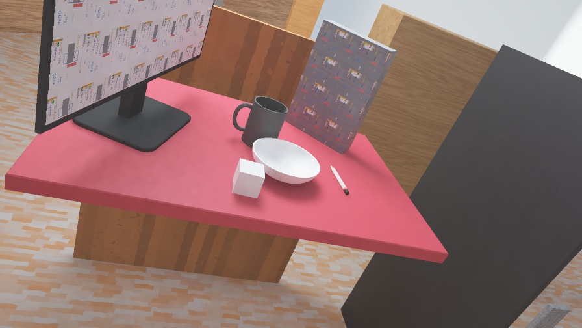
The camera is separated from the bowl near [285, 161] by 91.3 centimetres.
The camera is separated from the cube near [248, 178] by 72.6 centimetres.
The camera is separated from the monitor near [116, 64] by 65.4 centimetres.
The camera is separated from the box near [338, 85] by 103.5 centimetres.
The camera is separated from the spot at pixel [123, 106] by 80.1 centimetres.
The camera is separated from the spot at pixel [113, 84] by 67.4 centimetres.
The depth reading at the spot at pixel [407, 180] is 217.2 centimetres.
